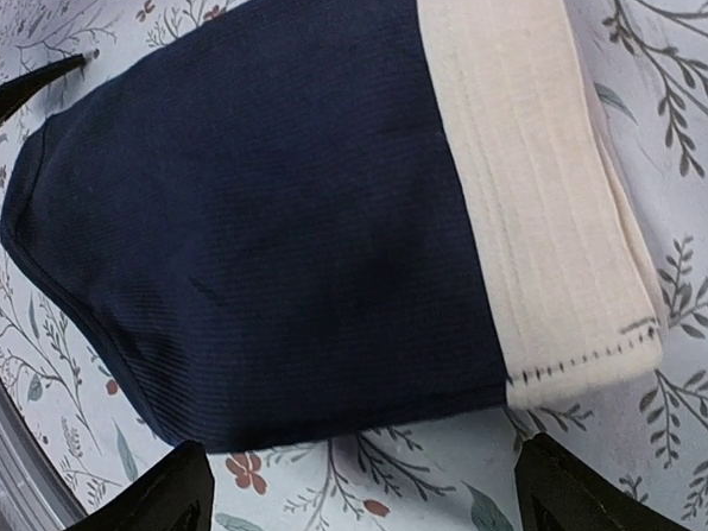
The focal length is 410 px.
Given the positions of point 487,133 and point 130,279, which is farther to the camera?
point 130,279

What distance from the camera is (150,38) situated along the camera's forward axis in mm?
155

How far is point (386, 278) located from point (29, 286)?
224 mm

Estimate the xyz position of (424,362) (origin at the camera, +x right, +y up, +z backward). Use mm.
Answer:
(17, -24, -95)

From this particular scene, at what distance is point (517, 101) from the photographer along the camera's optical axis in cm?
8.6

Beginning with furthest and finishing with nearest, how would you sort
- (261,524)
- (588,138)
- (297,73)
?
(261,524) > (297,73) > (588,138)

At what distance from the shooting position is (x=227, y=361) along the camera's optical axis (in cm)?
11.4

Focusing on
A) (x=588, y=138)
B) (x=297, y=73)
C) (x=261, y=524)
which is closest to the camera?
(x=588, y=138)

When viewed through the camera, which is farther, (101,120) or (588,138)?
(101,120)

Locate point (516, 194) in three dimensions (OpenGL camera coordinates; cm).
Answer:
(3.7, 1.6, -8.7)

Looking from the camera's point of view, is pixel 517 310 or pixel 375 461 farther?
pixel 375 461

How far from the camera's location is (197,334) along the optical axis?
0.120 m

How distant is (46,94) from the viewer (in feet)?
0.643

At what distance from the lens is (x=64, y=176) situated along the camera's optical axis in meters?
0.141

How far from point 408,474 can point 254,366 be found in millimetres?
55

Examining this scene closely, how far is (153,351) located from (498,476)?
119mm

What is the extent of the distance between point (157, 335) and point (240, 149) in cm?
7.1

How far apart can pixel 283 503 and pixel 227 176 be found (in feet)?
0.358

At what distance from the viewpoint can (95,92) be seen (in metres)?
0.144

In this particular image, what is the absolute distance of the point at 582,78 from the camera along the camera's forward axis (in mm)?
82

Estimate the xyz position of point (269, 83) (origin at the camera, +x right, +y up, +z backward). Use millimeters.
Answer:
(-25, 53, -108)

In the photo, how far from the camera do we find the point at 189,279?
0.121 m

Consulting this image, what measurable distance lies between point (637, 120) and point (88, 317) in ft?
0.673
